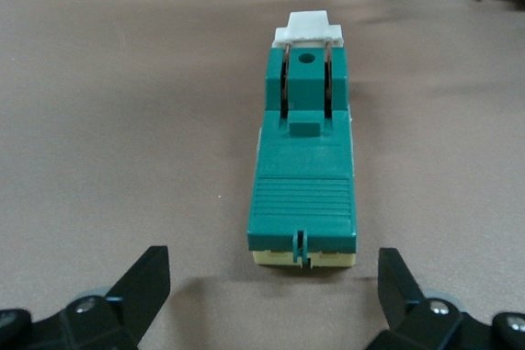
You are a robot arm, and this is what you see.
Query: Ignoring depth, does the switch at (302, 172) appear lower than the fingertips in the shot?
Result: no
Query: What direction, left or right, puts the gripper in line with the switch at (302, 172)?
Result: right
